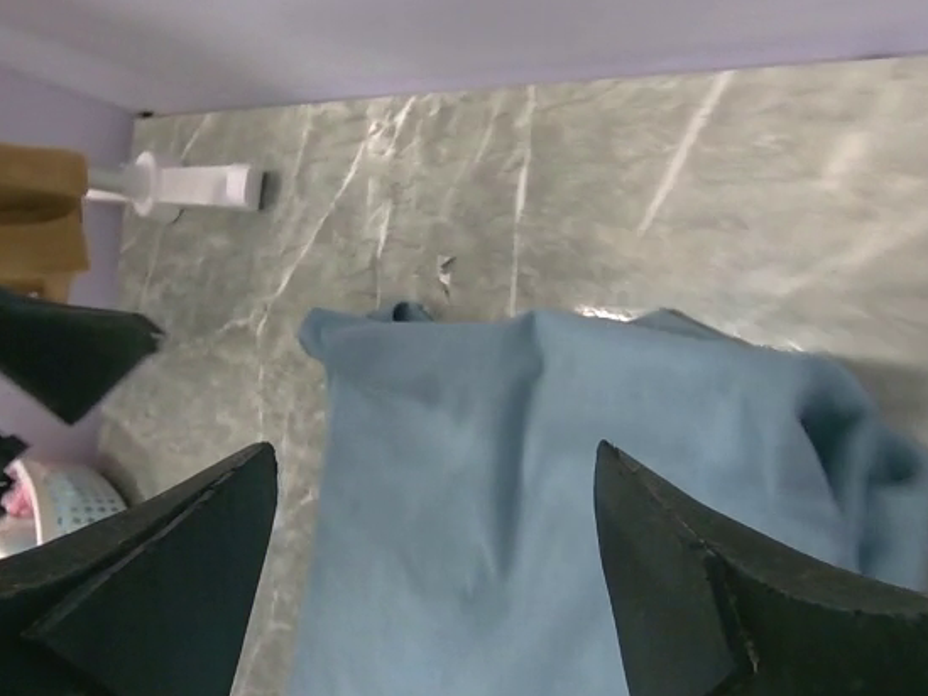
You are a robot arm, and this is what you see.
how far till the fingertips are even with the blue cloth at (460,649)
[cm] Roughly is fine.
Estimated 2 centimetres.
